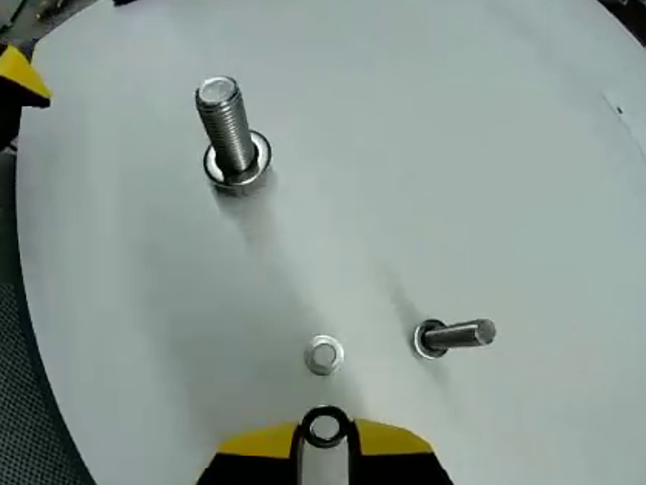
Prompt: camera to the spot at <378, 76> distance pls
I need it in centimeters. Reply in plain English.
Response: The spot at <378, 76> is at a depth of 21.4 centimeters.

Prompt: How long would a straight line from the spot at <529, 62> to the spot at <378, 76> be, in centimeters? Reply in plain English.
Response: The real-world distance between the spot at <529, 62> and the spot at <378, 76> is approximately 18.7 centimeters.

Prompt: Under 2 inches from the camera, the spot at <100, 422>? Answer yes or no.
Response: no

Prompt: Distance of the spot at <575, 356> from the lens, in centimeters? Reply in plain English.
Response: The distance from the camera to the spot at <575, 356> is 15.6 centimeters.

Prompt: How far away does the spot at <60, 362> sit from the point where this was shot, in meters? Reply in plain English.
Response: The z-distance from the camera to the spot at <60, 362> is 0.139 meters.

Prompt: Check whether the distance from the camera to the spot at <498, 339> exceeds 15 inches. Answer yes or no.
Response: no

